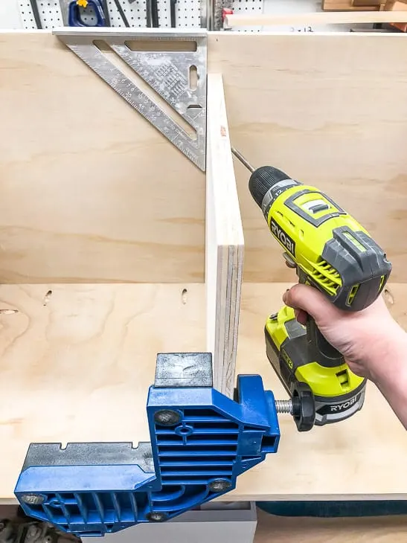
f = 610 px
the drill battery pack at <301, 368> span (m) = 0.113
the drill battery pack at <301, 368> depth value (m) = 0.540
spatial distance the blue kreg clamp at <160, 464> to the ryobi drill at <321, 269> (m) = 0.184
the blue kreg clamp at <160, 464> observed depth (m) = 0.420
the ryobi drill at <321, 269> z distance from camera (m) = 0.461
